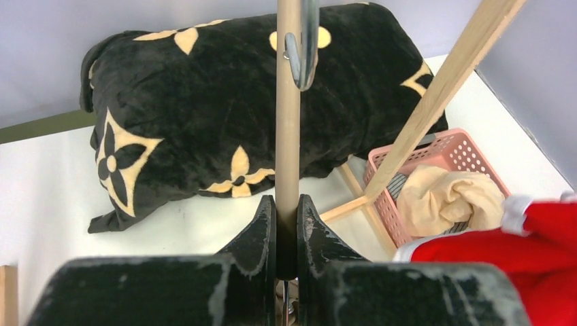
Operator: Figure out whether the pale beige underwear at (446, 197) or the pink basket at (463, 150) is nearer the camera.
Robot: pale beige underwear
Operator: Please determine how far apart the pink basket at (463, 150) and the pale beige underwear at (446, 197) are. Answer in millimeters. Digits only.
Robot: 140
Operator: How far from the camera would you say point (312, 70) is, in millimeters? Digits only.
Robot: 117
